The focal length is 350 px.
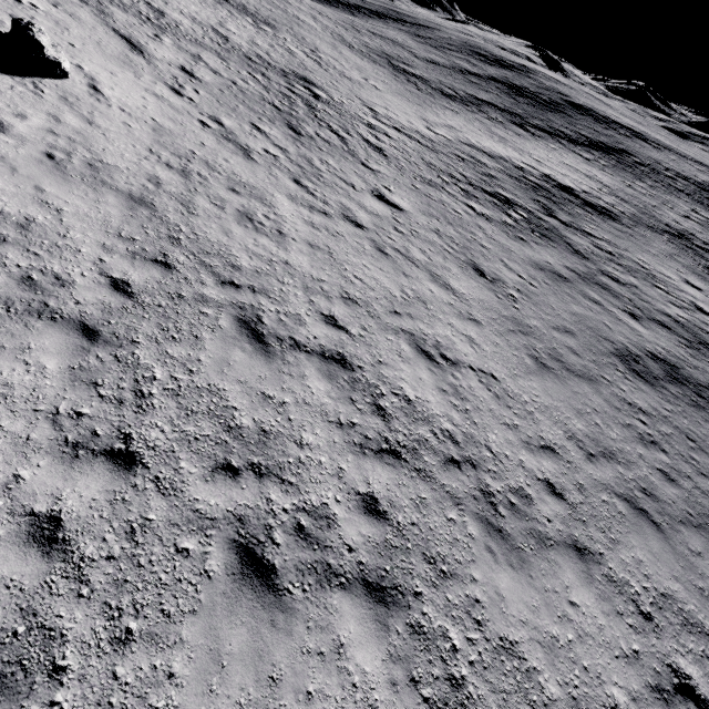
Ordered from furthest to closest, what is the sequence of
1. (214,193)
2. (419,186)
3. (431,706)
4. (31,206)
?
(419,186) > (214,193) > (31,206) > (431,706)

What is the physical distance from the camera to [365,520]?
552 cm

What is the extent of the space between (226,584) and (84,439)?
8.65ft

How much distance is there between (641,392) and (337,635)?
1162cm

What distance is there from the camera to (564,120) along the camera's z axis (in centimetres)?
4303

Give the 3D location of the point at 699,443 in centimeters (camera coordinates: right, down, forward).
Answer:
(999, 258, 1027)

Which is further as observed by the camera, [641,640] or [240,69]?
[240,69]

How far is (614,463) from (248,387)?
28.6ft

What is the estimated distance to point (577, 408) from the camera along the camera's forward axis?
9.53 metres

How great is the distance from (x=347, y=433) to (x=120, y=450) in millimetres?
3441

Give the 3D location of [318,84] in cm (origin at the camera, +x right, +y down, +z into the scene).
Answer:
(-228, -1707, 2244)

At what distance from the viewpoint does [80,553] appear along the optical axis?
3967 millimetres

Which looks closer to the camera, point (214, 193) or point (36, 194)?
point (36, 194)

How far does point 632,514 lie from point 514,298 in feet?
23.8

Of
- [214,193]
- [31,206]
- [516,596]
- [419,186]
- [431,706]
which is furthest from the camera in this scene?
[419,186]

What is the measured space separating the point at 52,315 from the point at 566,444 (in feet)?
34.7

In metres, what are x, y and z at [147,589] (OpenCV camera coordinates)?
(-2.33, 2.66, 4.00)

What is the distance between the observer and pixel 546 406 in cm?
916

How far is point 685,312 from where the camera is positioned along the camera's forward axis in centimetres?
1672

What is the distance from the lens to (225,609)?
4.16m

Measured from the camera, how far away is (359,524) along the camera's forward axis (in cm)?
545

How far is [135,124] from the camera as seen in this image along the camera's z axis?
10.2 metres

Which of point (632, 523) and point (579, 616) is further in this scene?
point (632, 523)
